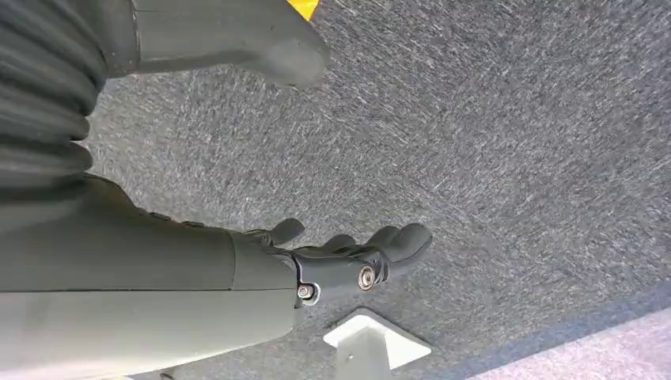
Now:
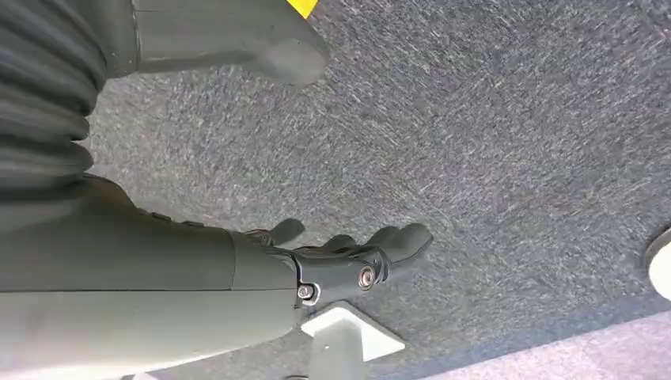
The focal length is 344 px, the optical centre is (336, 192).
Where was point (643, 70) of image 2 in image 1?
[656, 43]
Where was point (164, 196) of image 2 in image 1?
[179, 215]
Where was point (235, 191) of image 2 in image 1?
[247, 204]
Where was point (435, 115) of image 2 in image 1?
[443, 109]
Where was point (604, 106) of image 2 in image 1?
[617, 84]
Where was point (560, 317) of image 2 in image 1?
[592, 308]
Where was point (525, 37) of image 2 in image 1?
[528, 22]
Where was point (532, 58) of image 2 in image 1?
[538, 43]
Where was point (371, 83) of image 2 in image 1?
[375, 83]
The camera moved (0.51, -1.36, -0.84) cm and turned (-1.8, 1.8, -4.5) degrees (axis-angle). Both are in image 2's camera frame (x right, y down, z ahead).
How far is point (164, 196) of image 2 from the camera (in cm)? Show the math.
Same point in image 1: (179, 215)
Lens distortion: small
With the camera's turn undone = (179, 215) rotated by (1.8, -1.8, 4.5) degrees = (165, 191)
Parallax in y = 191 − 196 = -5 px, too small to triangulate
Depth ≈ 100.3 cm
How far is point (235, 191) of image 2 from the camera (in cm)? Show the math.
Same point in image 1: (247, 204)
Lens distortion: small
With the camera's turn undone = (247, 204) rotated by (1.8, -1.8, 4.5) degrees = (235, 186)
Parallax in y = 186 − 191 = -5 px, too small to triangulate
Depth ≈ 92.0 cm
